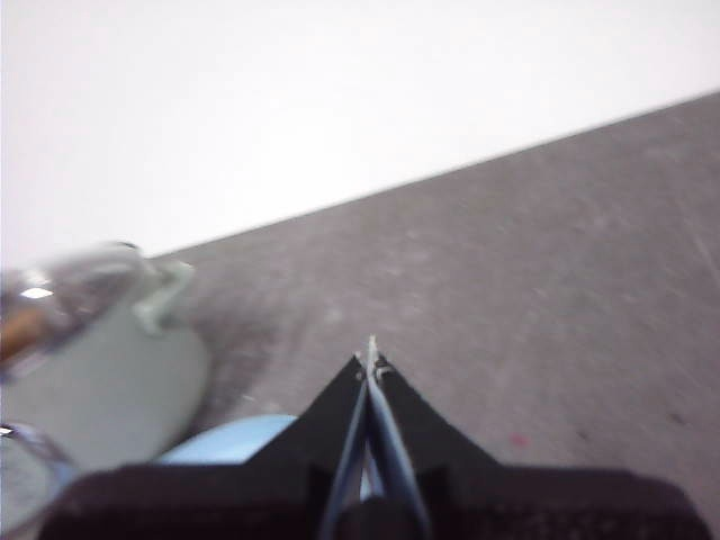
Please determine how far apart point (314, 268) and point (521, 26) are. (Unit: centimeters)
approximately 41.7 centimeters
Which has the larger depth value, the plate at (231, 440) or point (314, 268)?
point (314, 268)
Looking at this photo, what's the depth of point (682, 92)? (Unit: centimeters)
approximately 69.1 centimeters
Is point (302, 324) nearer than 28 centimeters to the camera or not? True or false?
false
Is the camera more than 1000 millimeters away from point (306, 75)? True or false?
false
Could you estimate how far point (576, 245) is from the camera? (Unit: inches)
approximately 19.1 inches
